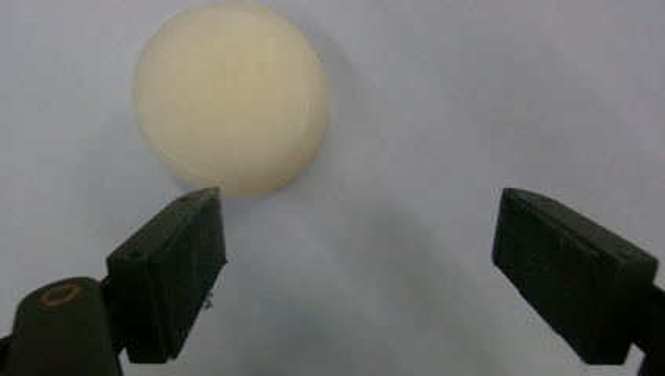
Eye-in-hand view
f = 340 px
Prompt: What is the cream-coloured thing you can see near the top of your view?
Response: A smooth, round, cream-coloured object

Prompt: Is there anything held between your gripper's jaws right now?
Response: No, your jaws are apart with nothing held between them.

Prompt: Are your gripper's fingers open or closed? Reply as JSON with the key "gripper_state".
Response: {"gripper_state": "open"}

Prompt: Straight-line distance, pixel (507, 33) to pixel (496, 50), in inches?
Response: 0.4 in

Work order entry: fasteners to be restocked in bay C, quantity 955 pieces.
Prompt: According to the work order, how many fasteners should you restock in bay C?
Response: You should restock 955 pieces in bay C.

